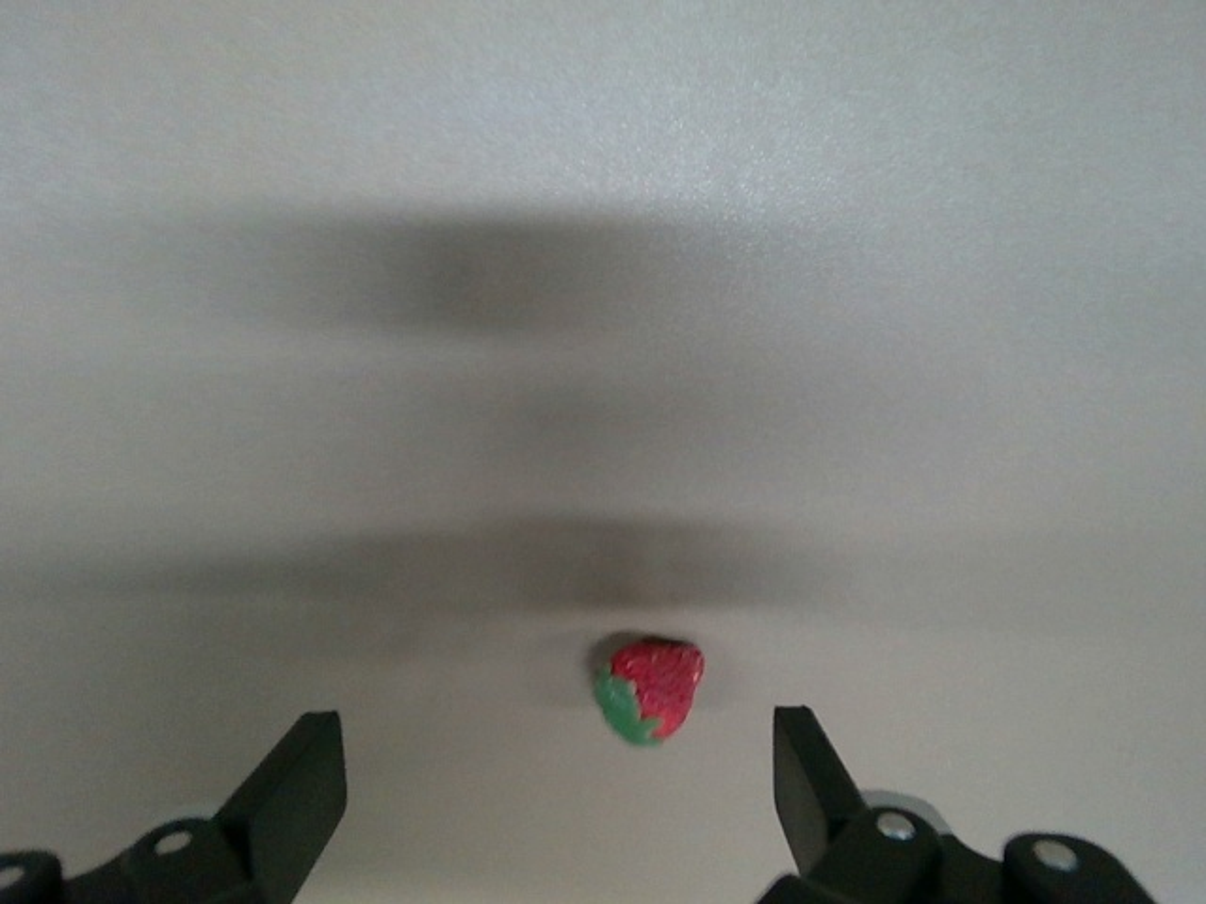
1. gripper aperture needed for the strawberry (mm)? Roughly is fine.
32
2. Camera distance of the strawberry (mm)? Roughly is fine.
236
